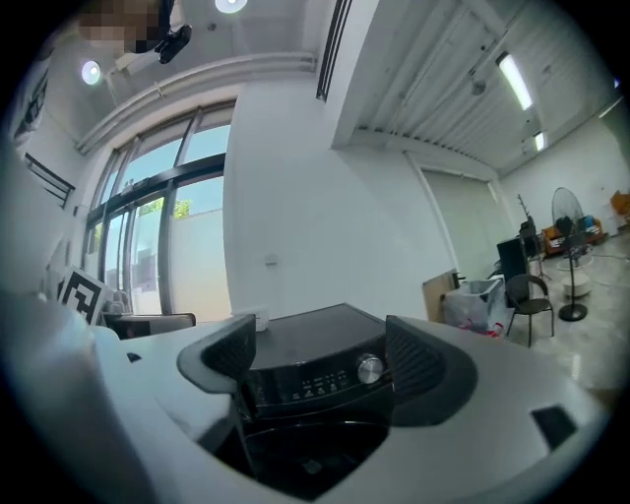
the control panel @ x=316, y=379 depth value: 0.26 m
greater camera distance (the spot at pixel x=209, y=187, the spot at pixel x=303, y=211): the spot at pixel x=209, y=187
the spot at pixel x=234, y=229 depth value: 1.18 m
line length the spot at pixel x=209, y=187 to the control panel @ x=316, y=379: 2.23 m
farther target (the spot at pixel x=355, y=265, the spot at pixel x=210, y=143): the spot at pixel x=210, y=143
